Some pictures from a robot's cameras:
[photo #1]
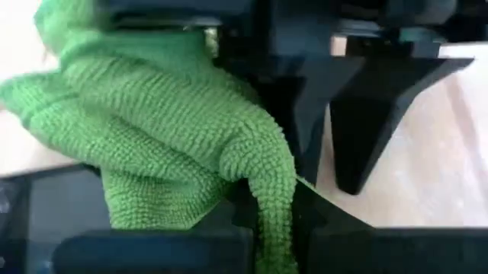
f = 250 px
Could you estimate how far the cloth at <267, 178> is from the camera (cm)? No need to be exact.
8

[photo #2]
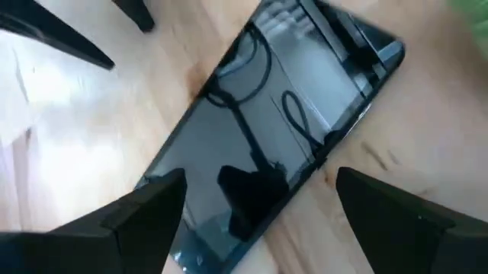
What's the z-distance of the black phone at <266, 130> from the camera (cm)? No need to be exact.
12

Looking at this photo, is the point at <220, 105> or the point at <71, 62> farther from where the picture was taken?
point at <71, 62>

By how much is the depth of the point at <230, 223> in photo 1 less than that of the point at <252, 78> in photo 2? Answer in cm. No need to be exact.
6

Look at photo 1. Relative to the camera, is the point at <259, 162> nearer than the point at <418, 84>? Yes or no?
Yes.

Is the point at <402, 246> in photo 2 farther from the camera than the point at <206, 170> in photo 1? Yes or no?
No.

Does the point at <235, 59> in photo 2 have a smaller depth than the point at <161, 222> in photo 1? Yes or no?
No.

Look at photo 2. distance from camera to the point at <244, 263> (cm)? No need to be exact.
12

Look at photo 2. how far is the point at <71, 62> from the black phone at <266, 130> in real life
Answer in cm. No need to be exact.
17

